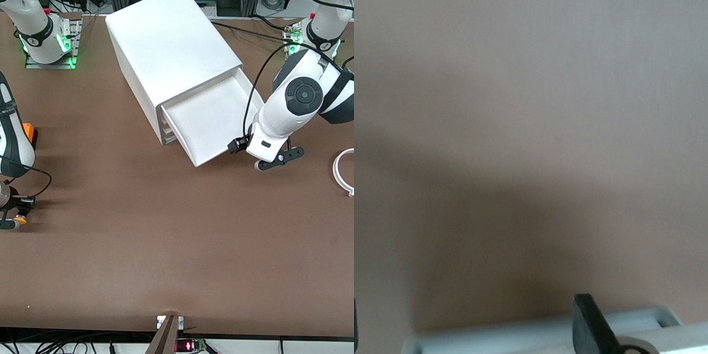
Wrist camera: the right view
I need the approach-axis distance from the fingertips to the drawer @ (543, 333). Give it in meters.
0.211 m

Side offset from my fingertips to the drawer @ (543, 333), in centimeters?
6.7 cm right

